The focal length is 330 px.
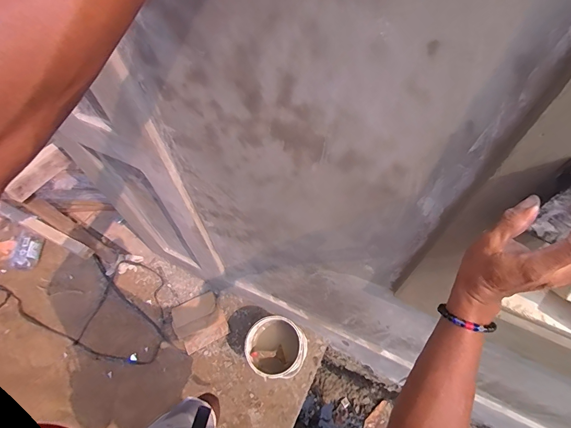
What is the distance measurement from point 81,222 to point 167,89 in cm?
112.1

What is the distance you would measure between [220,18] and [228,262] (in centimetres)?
77.2

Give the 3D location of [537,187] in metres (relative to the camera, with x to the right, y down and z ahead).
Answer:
(0.240, -0.025, 0.298)

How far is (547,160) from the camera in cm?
28.1

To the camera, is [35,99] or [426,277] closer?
[35,99]

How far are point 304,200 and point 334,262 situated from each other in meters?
0.20

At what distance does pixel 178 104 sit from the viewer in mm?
499

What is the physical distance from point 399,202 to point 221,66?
28.4 centimetres

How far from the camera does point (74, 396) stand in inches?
42.73

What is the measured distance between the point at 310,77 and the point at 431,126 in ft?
0.44

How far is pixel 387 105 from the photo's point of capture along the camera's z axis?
33.1cm

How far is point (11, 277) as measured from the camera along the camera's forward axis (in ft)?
4.30

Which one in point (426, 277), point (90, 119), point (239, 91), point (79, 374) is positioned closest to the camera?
point (239, 91)

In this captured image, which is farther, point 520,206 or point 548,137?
point 520,206

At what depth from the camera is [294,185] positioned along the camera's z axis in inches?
20.71

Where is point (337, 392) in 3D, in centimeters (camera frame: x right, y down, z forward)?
(23.4, 79.3, 146.0)

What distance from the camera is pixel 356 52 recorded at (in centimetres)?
30.6

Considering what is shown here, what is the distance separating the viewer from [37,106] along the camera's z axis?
0.20 metres

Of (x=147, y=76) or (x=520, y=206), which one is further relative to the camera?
(x=147, y=76)

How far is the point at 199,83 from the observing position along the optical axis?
1.454 ft

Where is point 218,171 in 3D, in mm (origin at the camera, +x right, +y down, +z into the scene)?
(-118, -77, 609)

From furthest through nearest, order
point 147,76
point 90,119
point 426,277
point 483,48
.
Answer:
point 90,119 → point 426,277 → point 147,76 → point 483,48

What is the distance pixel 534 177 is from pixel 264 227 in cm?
49.5
